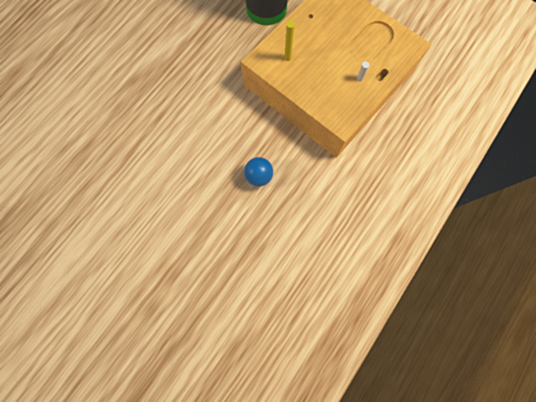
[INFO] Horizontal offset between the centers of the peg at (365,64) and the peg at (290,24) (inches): 4 inches
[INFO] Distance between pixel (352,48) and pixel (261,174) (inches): 9 inches
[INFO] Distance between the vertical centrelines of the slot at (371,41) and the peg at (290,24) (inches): 5 inches
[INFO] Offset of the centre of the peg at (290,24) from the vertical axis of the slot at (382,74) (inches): 5 inches
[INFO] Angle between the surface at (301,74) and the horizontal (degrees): 0 degrees
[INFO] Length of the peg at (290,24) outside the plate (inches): 2 inches
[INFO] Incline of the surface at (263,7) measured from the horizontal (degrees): 90 degrees
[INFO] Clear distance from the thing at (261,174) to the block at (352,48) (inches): 3 inches
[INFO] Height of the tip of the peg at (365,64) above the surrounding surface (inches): 1 inch
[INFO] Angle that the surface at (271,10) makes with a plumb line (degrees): 0 degrees
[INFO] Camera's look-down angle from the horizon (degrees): 76 degrees
